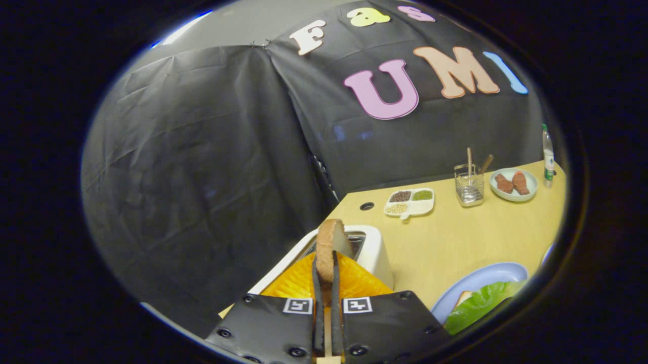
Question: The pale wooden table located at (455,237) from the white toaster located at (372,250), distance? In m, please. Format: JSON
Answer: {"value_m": 0.276}

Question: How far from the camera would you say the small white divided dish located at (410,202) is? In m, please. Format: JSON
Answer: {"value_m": 0.500}

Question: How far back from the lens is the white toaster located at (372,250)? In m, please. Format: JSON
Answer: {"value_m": 0.175}

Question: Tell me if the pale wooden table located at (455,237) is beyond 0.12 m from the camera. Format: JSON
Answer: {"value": true}

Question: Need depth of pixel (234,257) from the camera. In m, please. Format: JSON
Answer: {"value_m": 0.511}

